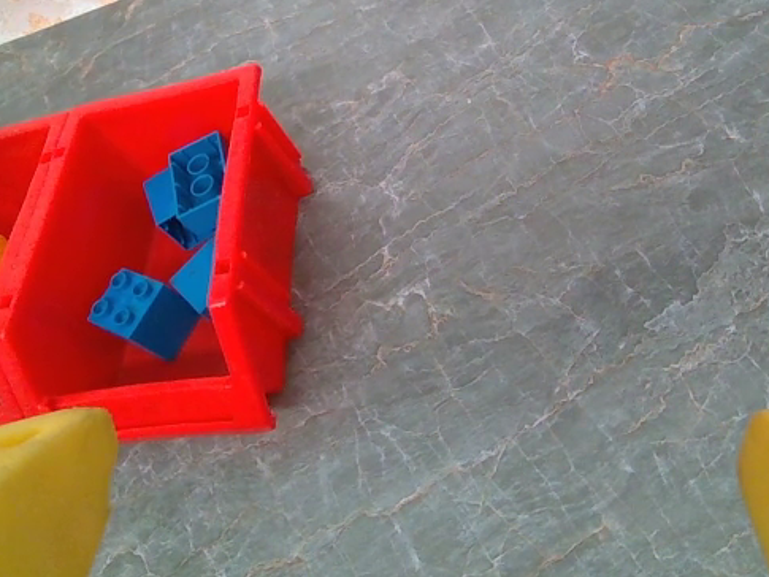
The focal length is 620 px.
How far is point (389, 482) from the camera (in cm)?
27.8
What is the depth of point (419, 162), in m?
0.37
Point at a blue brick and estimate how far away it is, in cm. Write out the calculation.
Location: (138, 308)
Edge pixels: (104, 292), (188, 333)
Size in pixels = sqrt((188 - 104)^2 + (333 - 292)^2) = 93 px
Actual size: about 4.8 cm
Distance from the camera = focal length * actual size / size in pixels = 620 * 4.8 / 93 = 32.0 cm
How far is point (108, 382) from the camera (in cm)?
33.1
